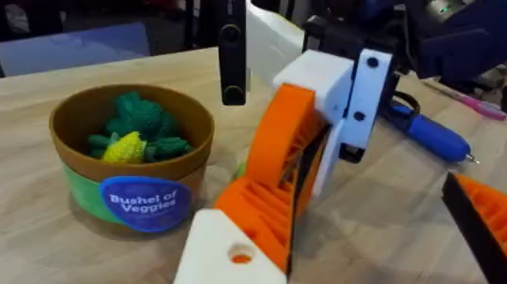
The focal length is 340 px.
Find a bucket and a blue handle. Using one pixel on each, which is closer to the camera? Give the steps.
Bucket: at (139, 196), depth ≈ 28.3 cm
Blue handle: at (435, 137), depth ≈ 57.7 cm
Comparison: 28.3 < 57.7
Answer: bucket
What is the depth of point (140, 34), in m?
1.547
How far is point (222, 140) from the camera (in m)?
0.489
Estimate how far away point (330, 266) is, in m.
0.354
